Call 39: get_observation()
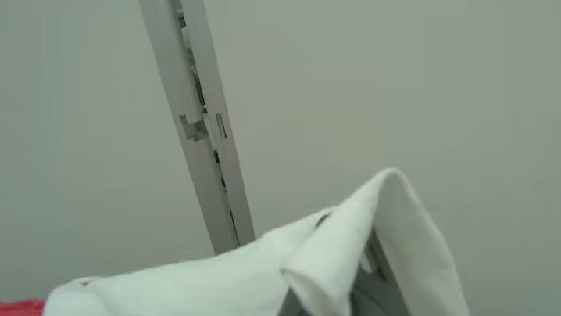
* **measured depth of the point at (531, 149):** 45.0 cm
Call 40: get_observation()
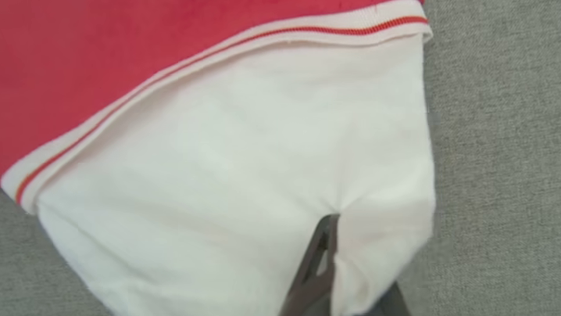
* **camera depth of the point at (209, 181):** 13.0 cm
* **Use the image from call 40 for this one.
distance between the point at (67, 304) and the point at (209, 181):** 10.1 cm
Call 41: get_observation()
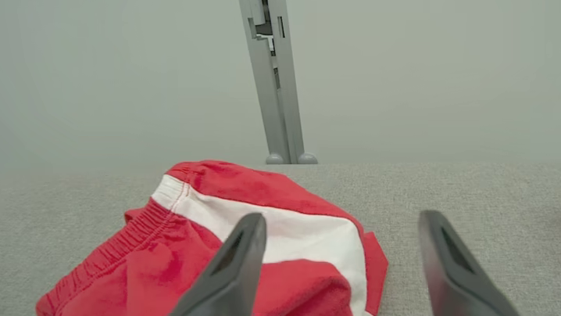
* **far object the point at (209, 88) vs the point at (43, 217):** the point at (209, 88)
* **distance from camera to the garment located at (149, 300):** 18.7 cm
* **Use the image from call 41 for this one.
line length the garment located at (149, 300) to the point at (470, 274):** 15.7 cm
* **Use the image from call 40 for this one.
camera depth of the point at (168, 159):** 13.3 cm
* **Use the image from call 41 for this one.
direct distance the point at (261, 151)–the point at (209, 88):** 15.9 cm
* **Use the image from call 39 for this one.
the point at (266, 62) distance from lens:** 50.1 cm
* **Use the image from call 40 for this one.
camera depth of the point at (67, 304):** 17.5 cm
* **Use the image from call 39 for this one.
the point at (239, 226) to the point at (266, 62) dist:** 24.2 cm
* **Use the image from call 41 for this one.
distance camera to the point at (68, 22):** 79.8 cm
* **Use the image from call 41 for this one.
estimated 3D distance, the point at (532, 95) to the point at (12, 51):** 101.4 cm
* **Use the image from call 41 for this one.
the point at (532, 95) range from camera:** 64.5 cm
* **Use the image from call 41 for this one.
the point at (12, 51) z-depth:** 85.6 cm
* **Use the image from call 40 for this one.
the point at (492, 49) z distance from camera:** 13.9 cm
